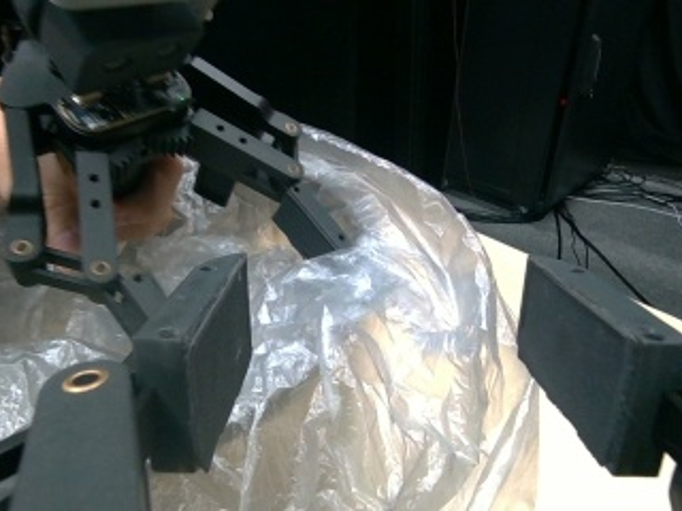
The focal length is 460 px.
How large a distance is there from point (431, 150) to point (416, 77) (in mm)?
309

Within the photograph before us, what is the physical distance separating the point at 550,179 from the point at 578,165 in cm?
23.1

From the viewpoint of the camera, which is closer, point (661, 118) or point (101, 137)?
point (101, 137)

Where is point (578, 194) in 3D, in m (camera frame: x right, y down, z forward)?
(1.072, -0.275, 2.072)

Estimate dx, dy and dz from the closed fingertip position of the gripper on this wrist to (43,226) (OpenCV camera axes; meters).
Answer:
(-0.101, -0.015, 0.030)

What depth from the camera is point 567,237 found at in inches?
71.55

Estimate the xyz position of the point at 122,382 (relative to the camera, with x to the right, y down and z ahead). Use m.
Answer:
(-0.030, 0.017, 0.063)

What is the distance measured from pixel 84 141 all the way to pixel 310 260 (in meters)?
0.09

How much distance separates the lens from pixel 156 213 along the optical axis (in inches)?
8.04

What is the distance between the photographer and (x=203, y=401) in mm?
72

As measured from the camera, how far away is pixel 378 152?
1.92m

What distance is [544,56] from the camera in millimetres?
1516

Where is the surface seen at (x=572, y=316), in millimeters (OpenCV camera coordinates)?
(40, 11, 80)

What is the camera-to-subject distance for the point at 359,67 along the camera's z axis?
5.601 feet

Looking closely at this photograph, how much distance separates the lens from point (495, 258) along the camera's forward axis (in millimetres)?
620

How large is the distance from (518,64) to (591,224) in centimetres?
73.8

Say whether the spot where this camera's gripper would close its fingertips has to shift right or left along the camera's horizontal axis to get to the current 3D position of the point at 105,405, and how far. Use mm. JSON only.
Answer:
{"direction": "left", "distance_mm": 39}

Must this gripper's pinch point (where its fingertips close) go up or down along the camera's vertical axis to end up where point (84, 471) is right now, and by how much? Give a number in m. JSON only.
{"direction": "down", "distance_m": 0.017}

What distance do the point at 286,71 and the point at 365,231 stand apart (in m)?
1.58

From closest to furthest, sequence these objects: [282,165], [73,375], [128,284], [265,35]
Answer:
[73,375], [128,284], [282,165], [265,35]

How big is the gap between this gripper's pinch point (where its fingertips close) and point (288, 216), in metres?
0.09

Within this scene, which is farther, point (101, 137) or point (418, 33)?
point (418, 33)

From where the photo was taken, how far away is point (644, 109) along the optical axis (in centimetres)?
202.6

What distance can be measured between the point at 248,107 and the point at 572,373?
0.16m

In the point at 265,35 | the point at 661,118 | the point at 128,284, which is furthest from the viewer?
the point at 661,118

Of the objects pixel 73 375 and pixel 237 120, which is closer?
pixel 73 375

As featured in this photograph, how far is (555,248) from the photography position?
1.77 metres
